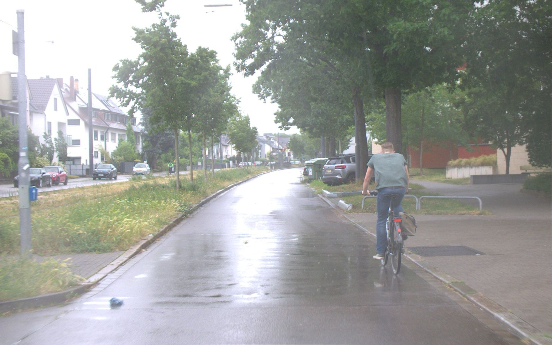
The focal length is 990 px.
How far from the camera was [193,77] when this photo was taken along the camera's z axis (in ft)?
117

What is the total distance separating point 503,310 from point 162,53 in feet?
84.2

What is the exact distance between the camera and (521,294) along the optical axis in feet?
34.6

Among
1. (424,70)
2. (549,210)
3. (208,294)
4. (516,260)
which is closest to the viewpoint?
(208,294)

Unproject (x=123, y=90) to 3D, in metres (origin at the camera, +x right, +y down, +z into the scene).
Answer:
(-5.44, -2.80, 35.58)

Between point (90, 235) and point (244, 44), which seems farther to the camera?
point (244, 44)

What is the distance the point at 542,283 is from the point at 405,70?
58.2ft

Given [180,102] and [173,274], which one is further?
[180,102]

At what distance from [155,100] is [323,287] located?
2316 cm

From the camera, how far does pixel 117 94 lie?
35.5 metres

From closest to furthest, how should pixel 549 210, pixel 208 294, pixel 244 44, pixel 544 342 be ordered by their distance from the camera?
pixel 544 342 < pixel 208 294 < pixel 549 210 < pixel 244 44

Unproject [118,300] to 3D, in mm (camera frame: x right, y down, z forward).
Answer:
(-1627, 1362, 10297)

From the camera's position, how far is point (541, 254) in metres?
14.8

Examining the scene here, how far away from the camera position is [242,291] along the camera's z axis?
11.3 m

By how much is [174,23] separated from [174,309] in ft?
86.7

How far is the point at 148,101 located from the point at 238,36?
6441 millimetres

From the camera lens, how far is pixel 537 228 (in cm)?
2045

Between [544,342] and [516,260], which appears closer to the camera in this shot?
[544,342]

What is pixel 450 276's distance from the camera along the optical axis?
1218 centimetres

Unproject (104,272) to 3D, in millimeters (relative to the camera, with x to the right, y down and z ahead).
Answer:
(-2276, 1386, 13213)

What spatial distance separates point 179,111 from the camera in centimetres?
3560

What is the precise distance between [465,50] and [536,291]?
54.3ft

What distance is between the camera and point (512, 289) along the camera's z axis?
11.0 m
